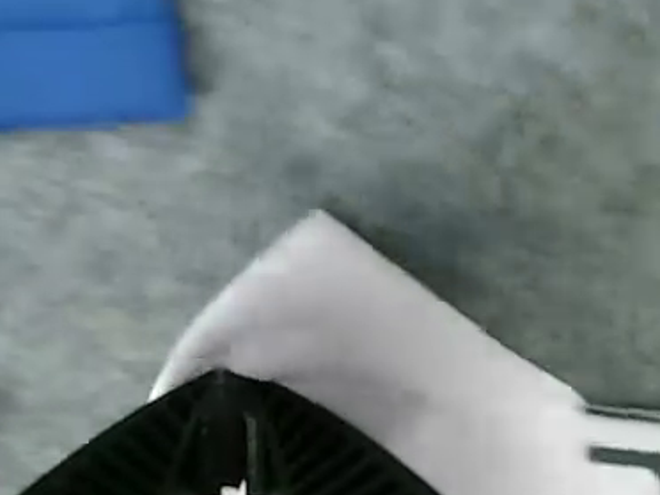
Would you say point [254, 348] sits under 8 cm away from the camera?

No

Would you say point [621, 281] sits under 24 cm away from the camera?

Yes

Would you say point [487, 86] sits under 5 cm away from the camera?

No

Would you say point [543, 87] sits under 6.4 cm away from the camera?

No

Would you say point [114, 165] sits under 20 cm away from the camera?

Yes

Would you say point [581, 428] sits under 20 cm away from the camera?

Yes

